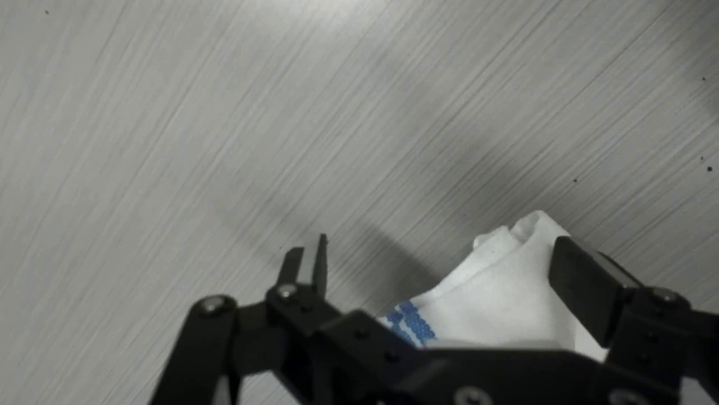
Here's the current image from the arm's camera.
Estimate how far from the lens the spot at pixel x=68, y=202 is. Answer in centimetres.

24.4 cm

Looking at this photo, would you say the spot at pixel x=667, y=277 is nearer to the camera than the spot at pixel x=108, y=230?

Yep

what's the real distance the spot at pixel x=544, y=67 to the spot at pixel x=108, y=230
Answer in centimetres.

24.7 cm

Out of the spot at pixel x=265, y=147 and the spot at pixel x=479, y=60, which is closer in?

The spot at pixel x=479, y=60

